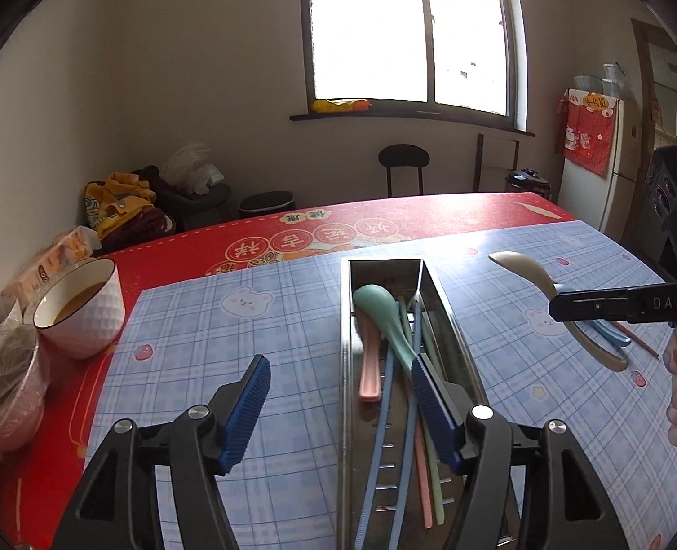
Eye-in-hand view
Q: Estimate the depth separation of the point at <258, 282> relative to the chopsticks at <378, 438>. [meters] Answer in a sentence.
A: The gap is 0.177 meters.
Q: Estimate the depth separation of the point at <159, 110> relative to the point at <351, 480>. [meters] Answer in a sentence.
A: The gap is 0.728 meters.
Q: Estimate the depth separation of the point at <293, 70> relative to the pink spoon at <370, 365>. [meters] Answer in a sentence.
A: The gap is 0.723 meters.
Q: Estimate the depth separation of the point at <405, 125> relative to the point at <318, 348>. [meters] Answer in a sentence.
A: The gap is 0.934 meters.
